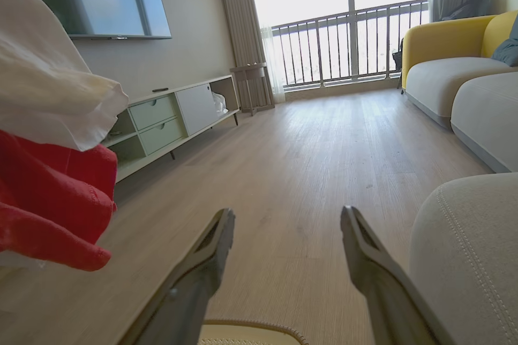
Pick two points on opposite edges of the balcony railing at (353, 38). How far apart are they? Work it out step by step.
Real span ≈ 75.5 cm
Edges: (349, 13), (360, 77)
Span in pixels = sqrt((360 - 349)^2 + (77 - 13)^2) = 65 px
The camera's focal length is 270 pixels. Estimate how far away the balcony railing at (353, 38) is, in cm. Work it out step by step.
Distance = focal length * real span / span in pixels = 270 * 75.5 / 65 = 313.6 cm
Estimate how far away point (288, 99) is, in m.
3.578
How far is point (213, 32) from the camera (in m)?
2.889
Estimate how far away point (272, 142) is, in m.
1.985
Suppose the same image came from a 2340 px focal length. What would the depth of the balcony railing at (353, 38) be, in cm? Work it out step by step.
Distance = focal length * real span / span in pixels = 2340 * 75.5 / 65 = 2718.0 cm
